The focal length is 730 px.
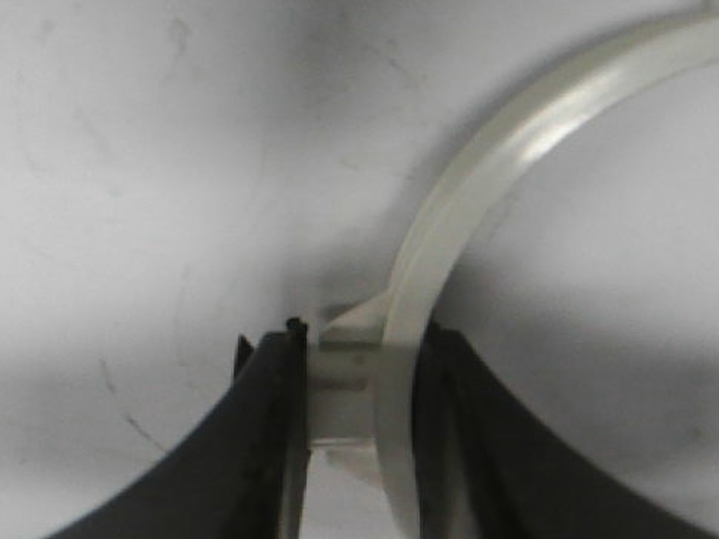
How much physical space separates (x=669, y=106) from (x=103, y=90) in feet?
0.315

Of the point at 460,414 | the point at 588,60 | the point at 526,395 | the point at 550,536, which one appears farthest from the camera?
the point at 526,395

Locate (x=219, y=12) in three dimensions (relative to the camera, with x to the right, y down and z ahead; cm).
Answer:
(-2.3, -4.3, 11.9)

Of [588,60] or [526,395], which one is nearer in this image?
[588,60]

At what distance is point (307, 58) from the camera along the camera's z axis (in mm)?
121

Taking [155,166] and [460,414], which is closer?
[460,414]

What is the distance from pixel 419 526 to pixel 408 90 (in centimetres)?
7.6

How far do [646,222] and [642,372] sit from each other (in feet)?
0.092

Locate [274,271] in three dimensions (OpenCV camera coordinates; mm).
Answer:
(-15, 0, 131)

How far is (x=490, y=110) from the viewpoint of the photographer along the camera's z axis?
0.404 ft

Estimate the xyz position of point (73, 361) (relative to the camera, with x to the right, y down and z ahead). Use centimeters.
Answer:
(-5.2, 1.6, 13.5)

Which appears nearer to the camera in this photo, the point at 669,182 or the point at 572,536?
the point at 572,536

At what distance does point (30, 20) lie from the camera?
0.119 metres

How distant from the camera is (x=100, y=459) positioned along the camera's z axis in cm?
14.0

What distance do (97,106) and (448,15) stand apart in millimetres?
61

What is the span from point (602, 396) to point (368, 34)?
78 mm

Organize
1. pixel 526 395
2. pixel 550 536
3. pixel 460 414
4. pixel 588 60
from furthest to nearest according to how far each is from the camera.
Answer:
pixel 526 395
pixel 588 60
pixel 460 414
pixel 550 536

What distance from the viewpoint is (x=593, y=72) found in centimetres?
11.2

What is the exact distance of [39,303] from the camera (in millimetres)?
132

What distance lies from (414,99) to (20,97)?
67 mm

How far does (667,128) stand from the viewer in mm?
124

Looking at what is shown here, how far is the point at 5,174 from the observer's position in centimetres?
12.6

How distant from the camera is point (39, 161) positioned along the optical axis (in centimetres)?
12.5
